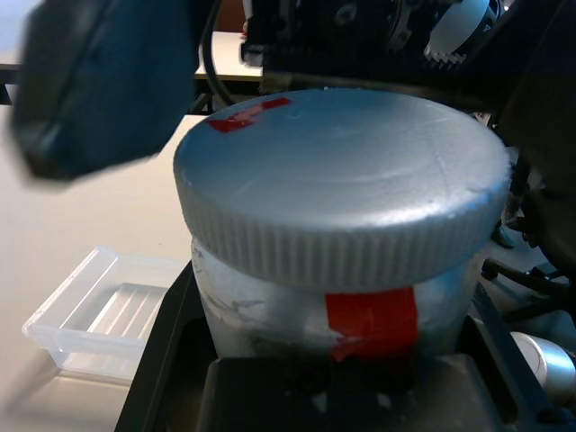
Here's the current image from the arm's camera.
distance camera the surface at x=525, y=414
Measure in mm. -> approx. 62 mm
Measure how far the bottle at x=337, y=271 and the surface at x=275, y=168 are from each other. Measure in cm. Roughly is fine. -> approx. 2 cm
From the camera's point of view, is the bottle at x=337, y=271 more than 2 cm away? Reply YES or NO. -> YES
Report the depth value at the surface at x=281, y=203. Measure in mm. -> approx. 56 mm
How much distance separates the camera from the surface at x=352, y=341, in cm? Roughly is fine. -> approx. 6 cm
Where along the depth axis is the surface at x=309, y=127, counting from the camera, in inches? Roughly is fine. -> approx. 3 in
